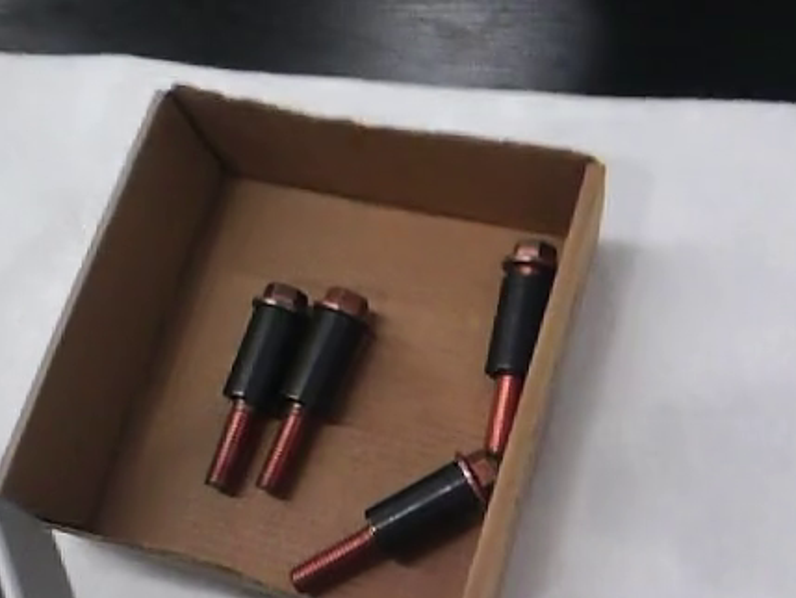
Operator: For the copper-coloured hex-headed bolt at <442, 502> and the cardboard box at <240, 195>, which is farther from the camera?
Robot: cardboard box
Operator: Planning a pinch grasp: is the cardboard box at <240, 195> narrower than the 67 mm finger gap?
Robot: no
